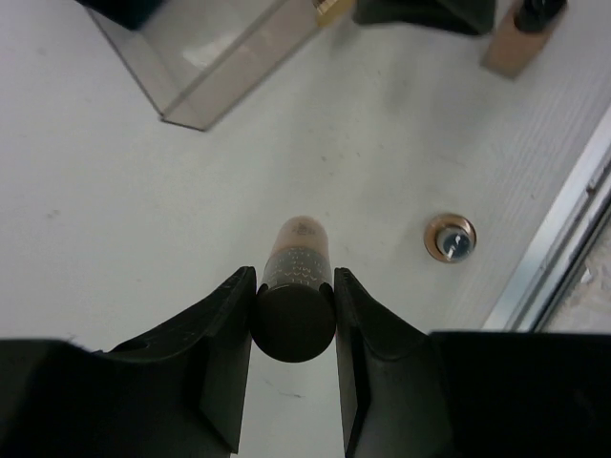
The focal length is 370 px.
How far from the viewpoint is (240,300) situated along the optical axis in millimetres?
112

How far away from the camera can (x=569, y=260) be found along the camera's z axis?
0.30 metres

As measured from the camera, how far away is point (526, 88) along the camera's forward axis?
0.29 metres

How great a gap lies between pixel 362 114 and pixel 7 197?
427 millimetres

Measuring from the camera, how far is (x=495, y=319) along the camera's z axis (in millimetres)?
314

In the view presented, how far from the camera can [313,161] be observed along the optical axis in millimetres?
344

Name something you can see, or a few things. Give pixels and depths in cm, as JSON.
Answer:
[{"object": "tiny brown bottle", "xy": [298, 250], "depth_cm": 15.4}]

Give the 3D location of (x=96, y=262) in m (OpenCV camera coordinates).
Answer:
(-0.237, 0.032, 0.415)

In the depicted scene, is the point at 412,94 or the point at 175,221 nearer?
the point at 412,94

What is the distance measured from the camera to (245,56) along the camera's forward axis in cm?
35.3

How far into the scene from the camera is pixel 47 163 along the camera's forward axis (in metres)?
0.42

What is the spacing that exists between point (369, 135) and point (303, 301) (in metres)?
0.24

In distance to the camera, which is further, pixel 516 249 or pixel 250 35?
pixel 250 35

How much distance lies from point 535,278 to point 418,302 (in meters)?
0.10

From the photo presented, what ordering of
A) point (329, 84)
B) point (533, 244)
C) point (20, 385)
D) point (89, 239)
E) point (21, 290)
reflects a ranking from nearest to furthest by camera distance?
point (20, 385) → point (533, 244) → point (329, 84) → point (89, 239) → point (21, 290)

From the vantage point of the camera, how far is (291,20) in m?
0.34

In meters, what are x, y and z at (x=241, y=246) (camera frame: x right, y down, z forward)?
(-0.066, 0.012, 0.369)

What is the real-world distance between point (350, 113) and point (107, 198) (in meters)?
0.28
